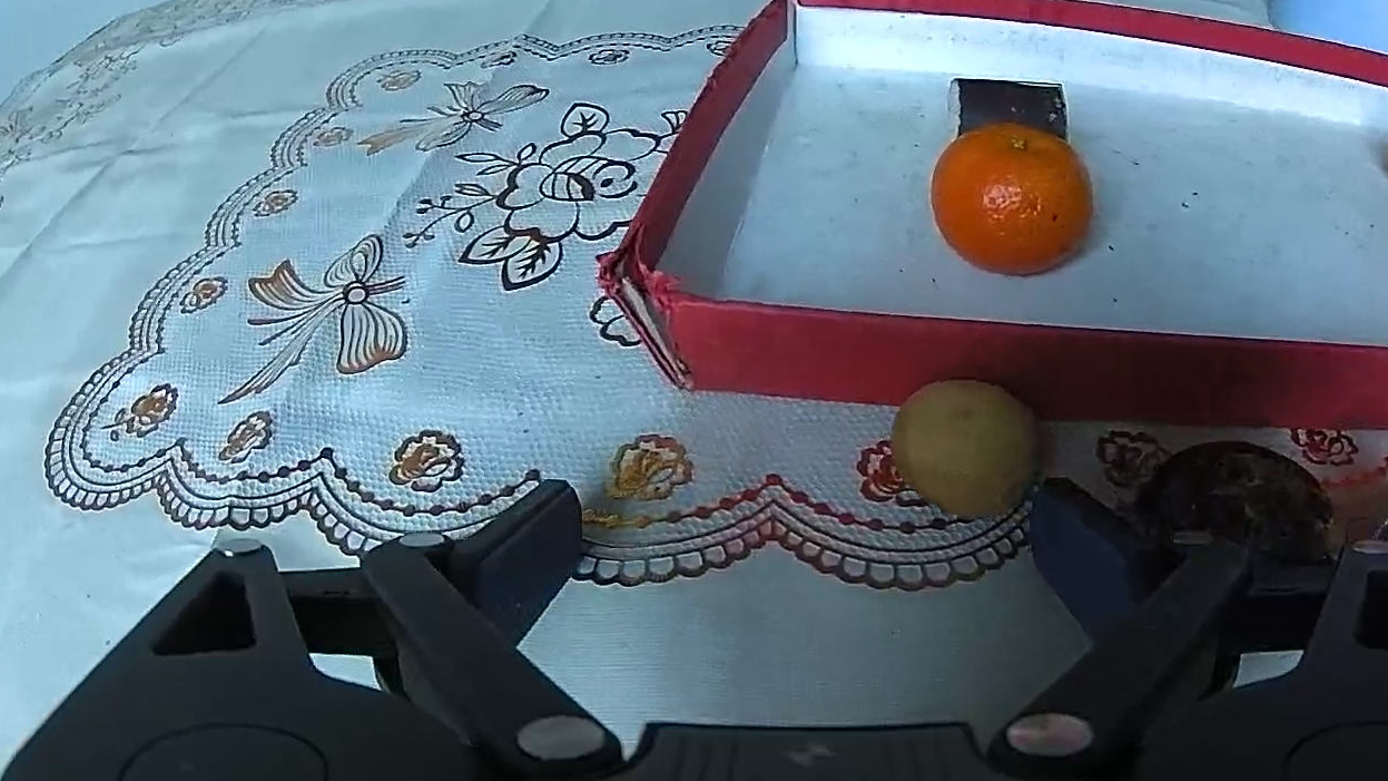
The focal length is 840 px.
more distant of the tan round fruit at column 961, row 438 / the orange at column 1011, row 192: The orange.
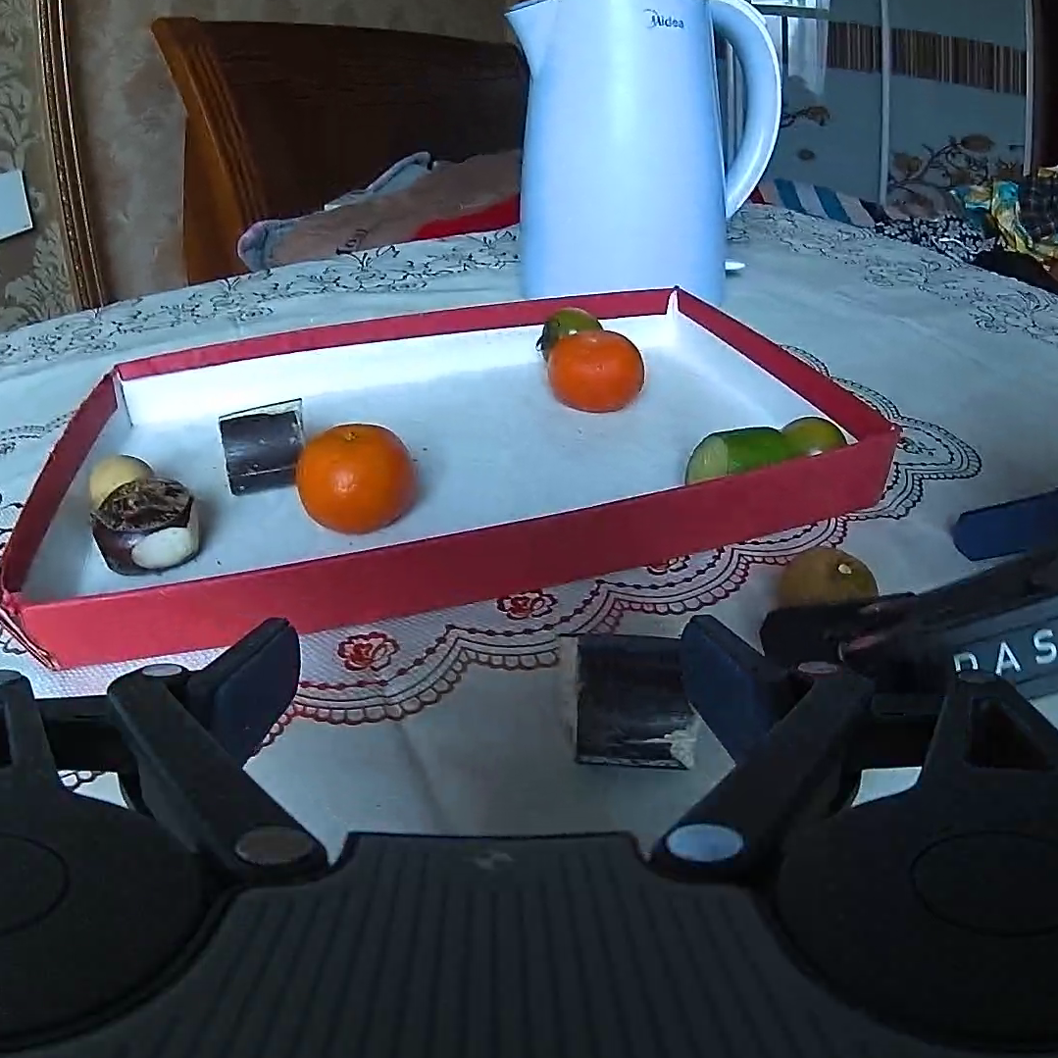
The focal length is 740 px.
more distant of the wooden headboard / the orange at column 353, row 471: The wooden headboard.
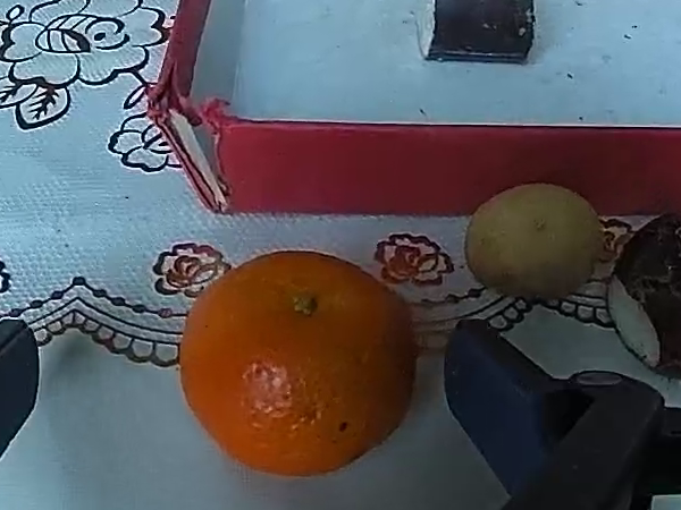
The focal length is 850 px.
more distant of the orange at column 297, row 350 / the tan round fruit at column 531, row 238: The tan round fruit.
